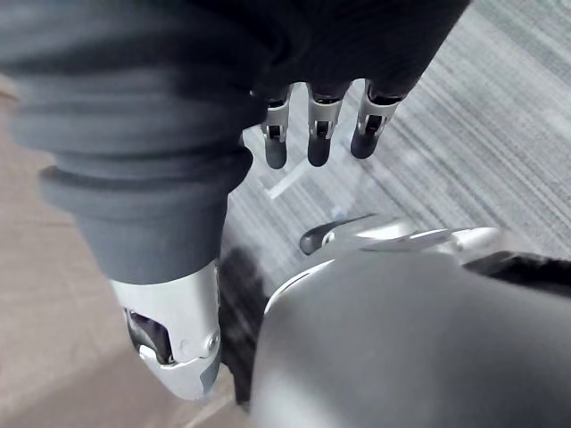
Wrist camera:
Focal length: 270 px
Measured from the camera, pixel <422, 299> is 136 mm away.
Going straight from pixel <422, 299> to pixel <501, 326> covers 33 mm.
Pixel <501, 326> appears at a camera distance of 110 mm.
Of the two, pixel <359, 367> and pixel <199, 234>, the one nearest the camera is pixel <199, 234>.
Looking through the camera, pixel <261, 368> is about 144 mm away.
As far as I can tell, pixel <566, 199> is 544 mm from the camera.
Looking through the camera, pixel <545, 86> is about 575 mm away.
Pixel <566, 199> lies at a distance from pixel <359, 367> of about 712 mm.
